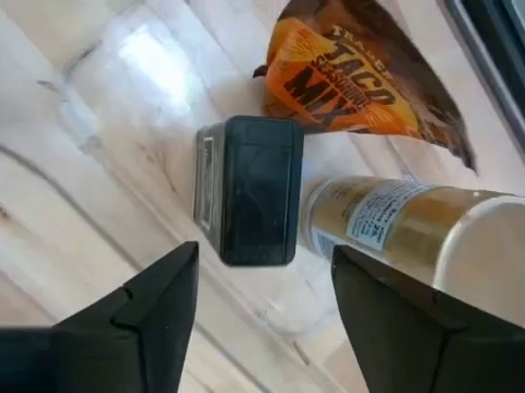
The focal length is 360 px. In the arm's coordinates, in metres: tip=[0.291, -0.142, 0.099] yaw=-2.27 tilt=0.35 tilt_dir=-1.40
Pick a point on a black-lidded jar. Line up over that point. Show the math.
Black-lidded jar: at (251, 191)
Spot straight below the gripper: (245, 239)
Offset right in the image ~ 0.002 m
Offset up in the image ~ 0.018 m
Image right, in the arm's axes = (cos(yaw), sin(yaw)) = (cos(-2.27), sin(-2.27)) = (-0.644, -0.765)
Image up, in the arm's axes = (-sin(yaw), cos(yaw)) = (0.765, -0.644)
Move = offset right * image right + offset up * image up = 0.002 * (-0.644, -0.765) + 0.018 * (0.765, -0.644) = (0.012, -0.013) m
Goal = tip + move = (0.291, -0.142) + (0.012, -0.013) = (0.303, -0.155) m
Length of the move = sqrt(0.012**2 + (-0.013)**2) = 0.018 m
Already lined up (within 0.02 m)? 0.018 < 0.02, so yes
